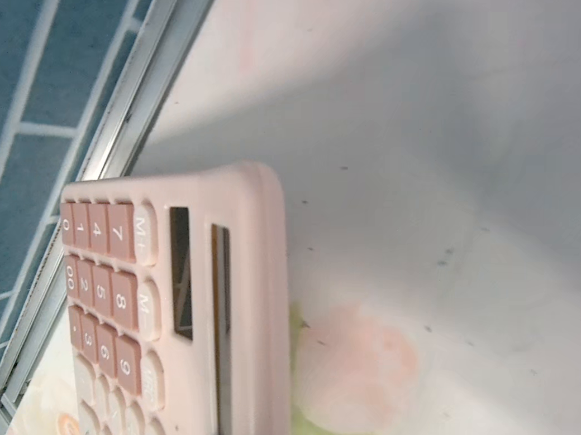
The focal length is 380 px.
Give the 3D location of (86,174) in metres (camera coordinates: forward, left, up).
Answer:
(0.229, 0.131, 0.025)

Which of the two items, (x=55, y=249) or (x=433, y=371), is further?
(x=55, y=249)

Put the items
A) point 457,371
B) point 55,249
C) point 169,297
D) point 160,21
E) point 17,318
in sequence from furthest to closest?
point 17,318, point 55,249, point 160,21, point 457,371, point 169,297

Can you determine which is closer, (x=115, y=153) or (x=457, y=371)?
(x=457, y=371)

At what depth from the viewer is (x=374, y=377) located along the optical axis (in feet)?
0.413

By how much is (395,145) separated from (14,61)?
0.167 meters

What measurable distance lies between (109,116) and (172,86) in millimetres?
96

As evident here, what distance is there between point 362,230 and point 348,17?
2.36 inches

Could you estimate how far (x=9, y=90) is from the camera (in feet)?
0.543

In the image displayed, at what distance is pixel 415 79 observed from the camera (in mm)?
116

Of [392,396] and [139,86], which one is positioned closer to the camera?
[392,396]

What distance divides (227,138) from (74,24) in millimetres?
105

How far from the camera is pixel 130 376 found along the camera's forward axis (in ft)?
0.364

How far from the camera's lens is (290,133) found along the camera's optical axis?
0.425 ft

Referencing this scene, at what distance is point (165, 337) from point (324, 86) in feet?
0.284

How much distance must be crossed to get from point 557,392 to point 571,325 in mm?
18

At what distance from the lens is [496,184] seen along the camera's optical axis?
11.1cm

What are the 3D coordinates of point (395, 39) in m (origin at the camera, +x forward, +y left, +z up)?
(0.117, -0.029, 0.047)

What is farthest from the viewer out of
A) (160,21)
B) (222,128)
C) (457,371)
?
(160,21)

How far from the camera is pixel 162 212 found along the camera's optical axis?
98 millimetres

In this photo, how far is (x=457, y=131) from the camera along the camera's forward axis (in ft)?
0.371

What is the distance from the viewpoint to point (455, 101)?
0.370 feet

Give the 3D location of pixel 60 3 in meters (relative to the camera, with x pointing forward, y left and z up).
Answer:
(0.164, 0.104, 0.089)
